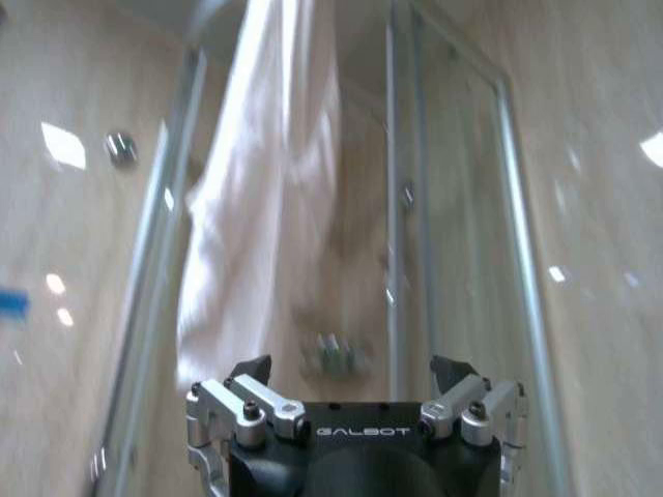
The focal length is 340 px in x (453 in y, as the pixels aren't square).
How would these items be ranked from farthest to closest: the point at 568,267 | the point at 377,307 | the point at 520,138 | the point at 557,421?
1. the point at 377,307
2. the point at 520,138
3. the point at 568,267
4. the point at 557,421

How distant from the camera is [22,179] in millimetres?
1046

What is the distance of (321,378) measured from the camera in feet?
4.39

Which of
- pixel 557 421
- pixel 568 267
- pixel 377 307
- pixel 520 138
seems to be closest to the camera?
pixel 557 421

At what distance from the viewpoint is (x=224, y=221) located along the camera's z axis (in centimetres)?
41.2

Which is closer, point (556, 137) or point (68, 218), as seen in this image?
point (556, 137)

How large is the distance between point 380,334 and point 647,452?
2.474 ft

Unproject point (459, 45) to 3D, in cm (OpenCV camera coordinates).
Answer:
(35.8, -44.2, 94.7)

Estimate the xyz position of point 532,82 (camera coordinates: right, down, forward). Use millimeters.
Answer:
(579, -371, 966)

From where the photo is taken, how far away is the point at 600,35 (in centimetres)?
84.1

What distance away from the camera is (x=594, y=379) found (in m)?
0.71

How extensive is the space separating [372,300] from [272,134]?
3.022ft

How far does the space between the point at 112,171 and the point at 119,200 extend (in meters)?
0.09

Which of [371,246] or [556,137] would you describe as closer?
[556,137]

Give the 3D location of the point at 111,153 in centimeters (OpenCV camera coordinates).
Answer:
(-77.8, -26.3, 118.0)

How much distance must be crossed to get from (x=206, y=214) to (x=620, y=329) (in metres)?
0.82

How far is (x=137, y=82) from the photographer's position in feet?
4.28

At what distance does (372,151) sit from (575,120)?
0.80 m

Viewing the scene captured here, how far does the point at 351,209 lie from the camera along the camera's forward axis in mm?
1572

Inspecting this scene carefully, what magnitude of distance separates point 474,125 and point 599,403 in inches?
22.38

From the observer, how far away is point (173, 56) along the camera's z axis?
4.521 feet

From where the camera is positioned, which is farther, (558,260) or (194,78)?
(194,78)

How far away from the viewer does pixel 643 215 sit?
71.5 cm
